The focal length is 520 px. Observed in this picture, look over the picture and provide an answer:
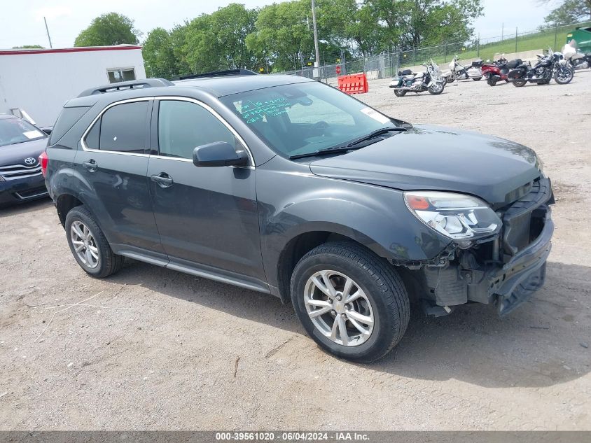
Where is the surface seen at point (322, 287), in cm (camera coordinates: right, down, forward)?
(18, 43, 343)

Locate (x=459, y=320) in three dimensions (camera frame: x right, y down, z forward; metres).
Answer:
(1.20, 0.73, 3.81)

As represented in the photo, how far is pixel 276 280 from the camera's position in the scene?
3.72 meters

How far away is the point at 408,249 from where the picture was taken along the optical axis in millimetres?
2982

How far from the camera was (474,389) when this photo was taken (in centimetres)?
307

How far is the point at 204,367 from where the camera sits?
364 centimetres

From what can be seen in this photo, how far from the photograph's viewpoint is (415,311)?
3995 millimetres

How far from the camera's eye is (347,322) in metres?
3.50

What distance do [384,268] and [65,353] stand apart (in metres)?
2.61

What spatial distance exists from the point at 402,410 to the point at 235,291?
223 cm

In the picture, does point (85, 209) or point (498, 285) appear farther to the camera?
point (85, 209)

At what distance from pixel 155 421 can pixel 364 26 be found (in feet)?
257

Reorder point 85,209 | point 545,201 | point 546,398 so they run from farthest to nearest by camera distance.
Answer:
1. point 85,209
2. point 545,201
3. point 546,398

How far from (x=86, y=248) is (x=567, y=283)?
4532 mm

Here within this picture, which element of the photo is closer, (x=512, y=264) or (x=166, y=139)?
(x=512, y=264)

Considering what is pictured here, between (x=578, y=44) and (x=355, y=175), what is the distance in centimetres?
2877

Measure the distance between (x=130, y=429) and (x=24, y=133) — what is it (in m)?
9.11

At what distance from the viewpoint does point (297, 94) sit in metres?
4.40

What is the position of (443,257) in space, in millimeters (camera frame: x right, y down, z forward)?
(838, 202, 2949)

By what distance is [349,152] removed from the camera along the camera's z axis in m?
3.68

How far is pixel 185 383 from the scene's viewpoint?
3487mm

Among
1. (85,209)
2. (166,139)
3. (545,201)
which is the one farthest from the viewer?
(85,209)

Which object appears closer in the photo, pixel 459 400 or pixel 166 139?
pixel 459 400
